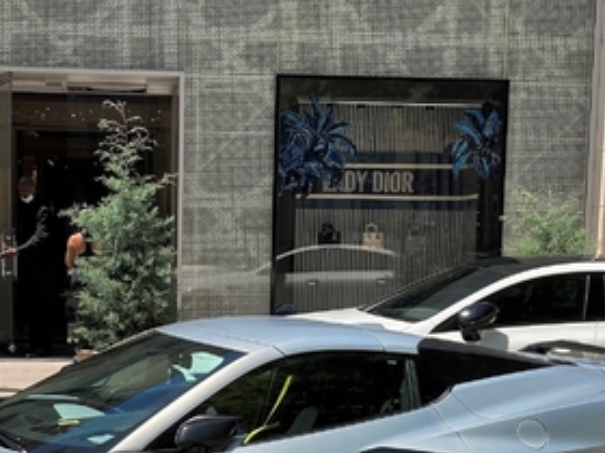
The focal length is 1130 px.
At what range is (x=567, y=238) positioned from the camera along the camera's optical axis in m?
12.5

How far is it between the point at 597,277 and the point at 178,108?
678 centimetres

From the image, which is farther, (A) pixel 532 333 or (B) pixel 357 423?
(A) pixel 532 333

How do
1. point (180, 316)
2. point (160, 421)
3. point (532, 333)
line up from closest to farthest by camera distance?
point (160, 421), point (532, 333), point (180, 316)

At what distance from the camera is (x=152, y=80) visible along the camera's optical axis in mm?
13528

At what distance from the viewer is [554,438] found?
4702mm

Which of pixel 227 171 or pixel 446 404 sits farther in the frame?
pixel 227 171

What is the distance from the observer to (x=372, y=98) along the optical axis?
13.8 metres

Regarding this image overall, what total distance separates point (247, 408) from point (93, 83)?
974 cm

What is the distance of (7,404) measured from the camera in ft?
16.1

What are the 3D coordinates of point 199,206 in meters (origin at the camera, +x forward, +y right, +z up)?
(13.51, -1.23, 0.24)

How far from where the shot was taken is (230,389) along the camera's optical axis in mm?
4347

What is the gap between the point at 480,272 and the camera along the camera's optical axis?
27.4 ft

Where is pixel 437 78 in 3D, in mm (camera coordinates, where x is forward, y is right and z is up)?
(13916, 1624, 1781)

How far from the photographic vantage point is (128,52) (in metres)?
13.4

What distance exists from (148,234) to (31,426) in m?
7.60

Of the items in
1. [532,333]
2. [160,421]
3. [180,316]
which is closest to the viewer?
[160,421]

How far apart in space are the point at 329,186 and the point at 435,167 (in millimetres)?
1337

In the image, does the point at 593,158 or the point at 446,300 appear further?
the point at 593,158

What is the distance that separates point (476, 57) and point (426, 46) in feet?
2.06

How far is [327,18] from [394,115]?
1421 millimetres

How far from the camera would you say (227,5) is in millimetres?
13532

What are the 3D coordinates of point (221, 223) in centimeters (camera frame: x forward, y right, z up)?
(1354, -98, 4)
